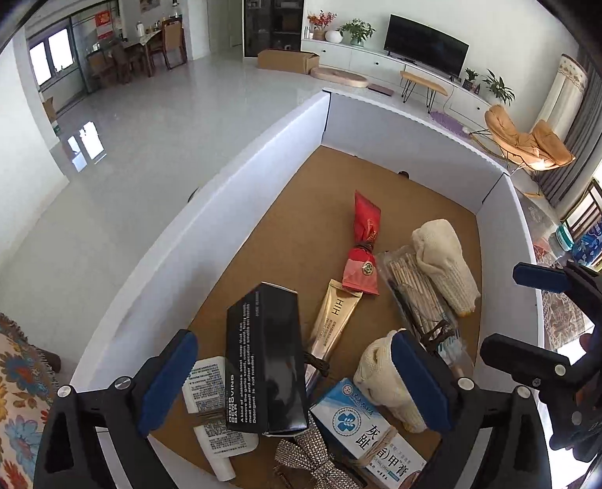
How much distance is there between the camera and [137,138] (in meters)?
1.481

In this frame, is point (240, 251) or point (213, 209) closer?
point (213, 209)

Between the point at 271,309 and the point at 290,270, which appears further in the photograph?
the point at 290,270

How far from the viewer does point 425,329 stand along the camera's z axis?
203 mm

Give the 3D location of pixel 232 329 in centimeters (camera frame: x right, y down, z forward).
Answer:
(-5.7, 7.0, 18.5)

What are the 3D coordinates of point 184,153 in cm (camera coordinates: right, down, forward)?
(-73.9, -60.2, 135.1)

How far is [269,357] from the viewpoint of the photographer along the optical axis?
152 millimetres

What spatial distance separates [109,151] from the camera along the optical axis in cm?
139.7

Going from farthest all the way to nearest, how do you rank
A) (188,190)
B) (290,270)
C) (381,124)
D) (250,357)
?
(188,190) > (381,124) > (290,270) > (250,357)

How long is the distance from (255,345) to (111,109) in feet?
11.182

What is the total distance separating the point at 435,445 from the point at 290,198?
328 mm

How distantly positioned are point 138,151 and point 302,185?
1.697 m

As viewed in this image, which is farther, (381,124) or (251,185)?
(381,124)

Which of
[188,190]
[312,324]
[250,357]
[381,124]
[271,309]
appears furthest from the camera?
[188,190]

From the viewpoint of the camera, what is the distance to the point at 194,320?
205mm

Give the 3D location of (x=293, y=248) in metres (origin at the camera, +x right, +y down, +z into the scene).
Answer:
(-0.008, 0.004, 0.262)

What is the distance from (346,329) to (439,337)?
3.60 inches

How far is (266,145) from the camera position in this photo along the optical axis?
0.219 metres

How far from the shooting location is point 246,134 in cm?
147.7

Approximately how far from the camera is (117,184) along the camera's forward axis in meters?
1.184

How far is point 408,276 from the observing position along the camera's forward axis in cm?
24.1

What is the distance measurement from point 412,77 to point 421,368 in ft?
8.605

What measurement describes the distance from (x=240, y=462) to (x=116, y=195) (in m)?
1.542
